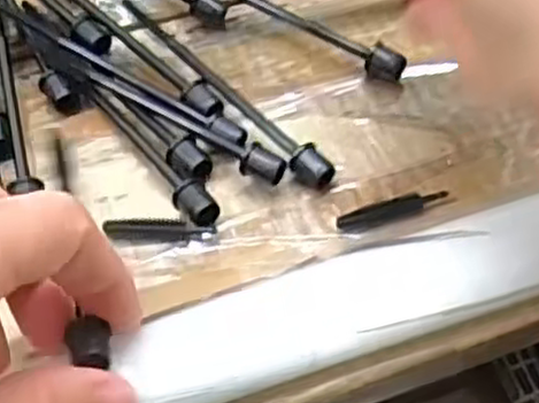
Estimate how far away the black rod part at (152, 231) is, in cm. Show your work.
Opposite edges: (103, 230), (216, 230)
Physical size ≈ 3.3 cm
Size in the image = 216 - 103 = 113 px
Focal length ≈ 830 px
Distance from the camera = focal length × physical size / size in the image = 830 × 3.3 / 113 = 24.2 cm
